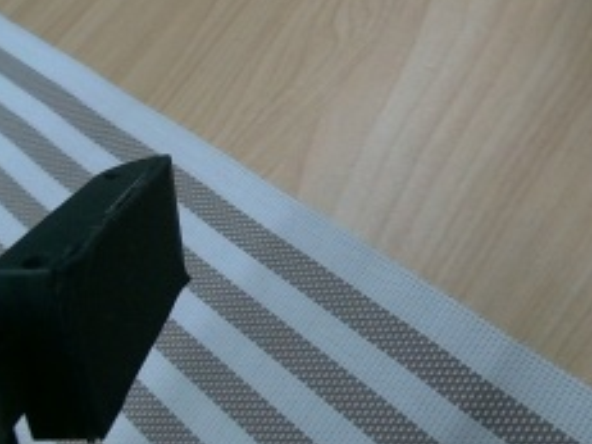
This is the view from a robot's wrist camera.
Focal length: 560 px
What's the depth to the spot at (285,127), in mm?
The depth is 221 mm.
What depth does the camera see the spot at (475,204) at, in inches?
Depth: 7.1 in.
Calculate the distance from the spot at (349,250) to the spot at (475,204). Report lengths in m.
I'd say 0.045 m.
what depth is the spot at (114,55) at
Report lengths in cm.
The spot at (114,55) sits about 27.3 cm away.
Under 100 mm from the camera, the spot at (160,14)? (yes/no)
no
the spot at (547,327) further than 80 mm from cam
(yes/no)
yes
